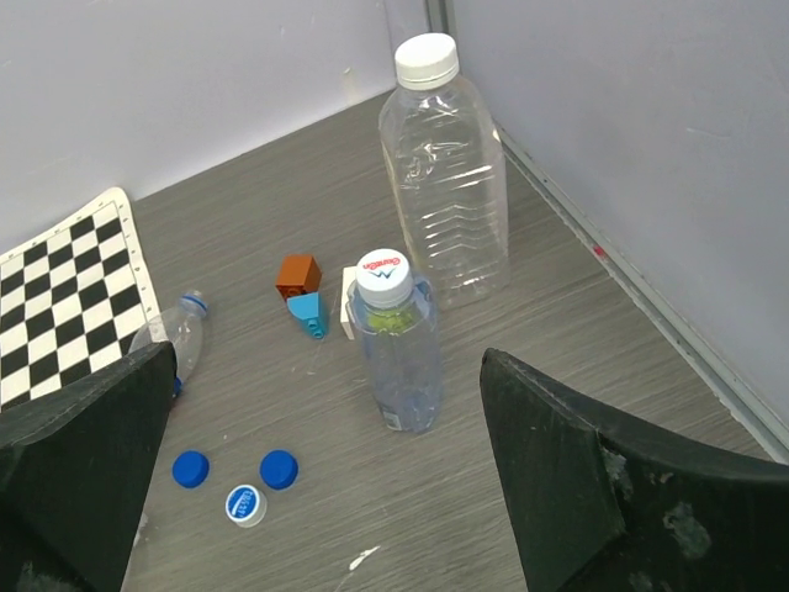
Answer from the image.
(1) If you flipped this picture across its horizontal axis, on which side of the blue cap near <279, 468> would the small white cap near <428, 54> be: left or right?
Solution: right
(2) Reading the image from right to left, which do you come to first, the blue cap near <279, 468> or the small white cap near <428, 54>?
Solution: the small white cap
